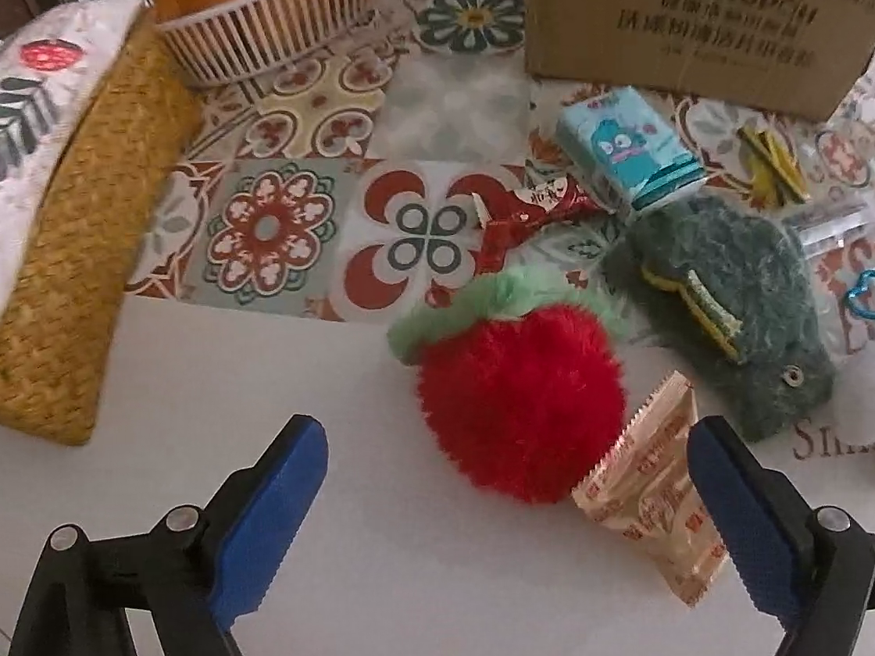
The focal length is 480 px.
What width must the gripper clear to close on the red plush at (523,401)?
2.8 in
